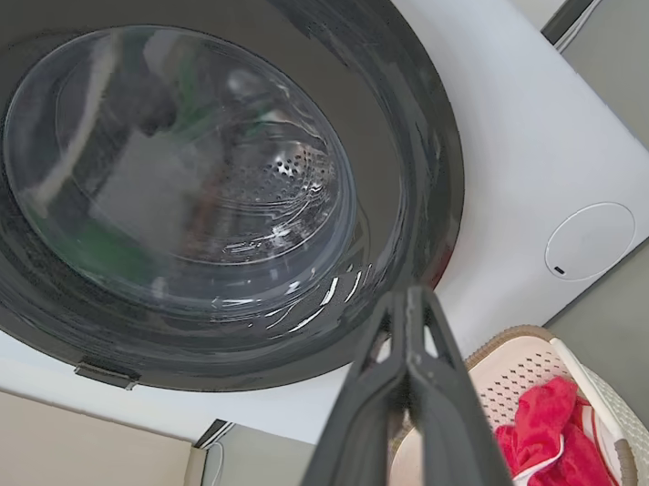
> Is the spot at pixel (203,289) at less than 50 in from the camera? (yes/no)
yes
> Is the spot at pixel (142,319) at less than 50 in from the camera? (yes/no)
yes
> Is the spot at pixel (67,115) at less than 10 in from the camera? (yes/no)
no
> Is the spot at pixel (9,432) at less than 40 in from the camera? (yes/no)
no
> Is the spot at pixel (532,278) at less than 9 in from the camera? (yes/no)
no
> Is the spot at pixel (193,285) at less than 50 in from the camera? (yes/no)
yes
